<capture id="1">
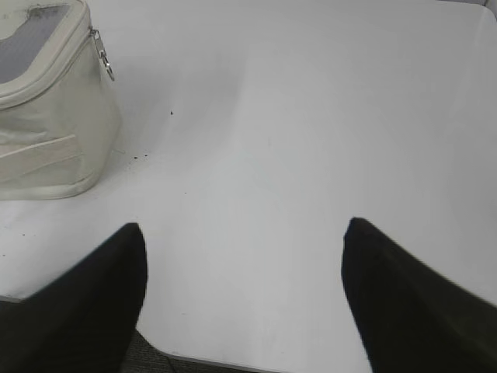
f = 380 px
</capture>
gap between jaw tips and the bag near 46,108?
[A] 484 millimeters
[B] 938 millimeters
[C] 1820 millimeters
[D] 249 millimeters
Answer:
D
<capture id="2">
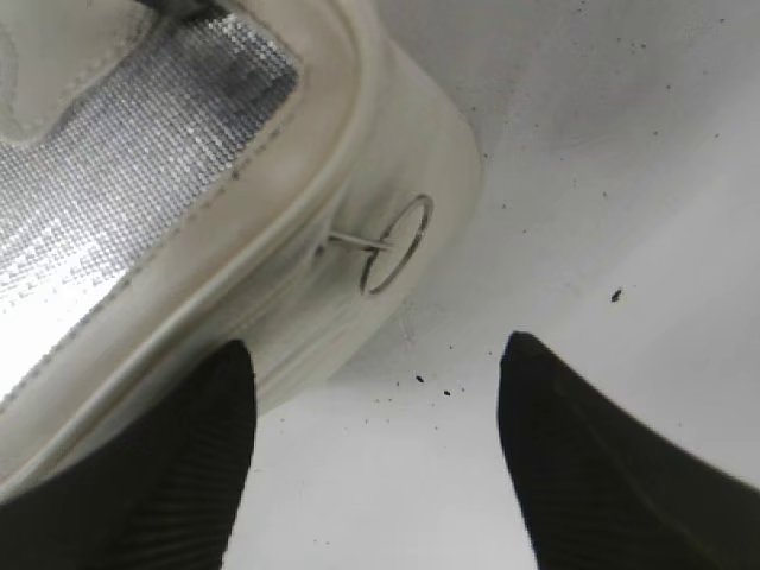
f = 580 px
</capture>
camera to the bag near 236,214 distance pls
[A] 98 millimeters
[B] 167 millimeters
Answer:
A
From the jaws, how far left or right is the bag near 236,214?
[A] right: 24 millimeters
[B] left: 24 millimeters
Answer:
B
